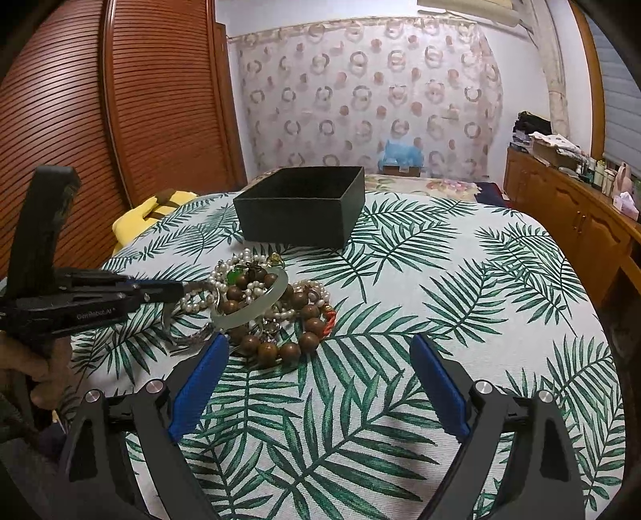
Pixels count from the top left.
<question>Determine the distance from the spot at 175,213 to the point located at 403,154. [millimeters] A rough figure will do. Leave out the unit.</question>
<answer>1840</answer>
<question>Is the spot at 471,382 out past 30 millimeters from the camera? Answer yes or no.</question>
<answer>yes</answer>
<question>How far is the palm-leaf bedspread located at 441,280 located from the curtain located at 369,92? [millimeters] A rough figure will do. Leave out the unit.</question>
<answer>2061</answer>
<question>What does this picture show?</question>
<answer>A gripper with blue-padded jaws is held over a green-and-white leaf-print surface with a heap of bracelets and a black box, in a room with wooden cabinets and a patterned curtain.</answer>
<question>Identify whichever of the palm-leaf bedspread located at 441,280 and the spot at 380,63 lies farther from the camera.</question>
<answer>spot at 380,63</answer>
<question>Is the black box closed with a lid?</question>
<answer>No, it's open.</answer>
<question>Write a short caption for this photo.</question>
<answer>A pile of beaded bracelets and bangles lies in front of an open black box on a leaf-patterned cloth.</answer>
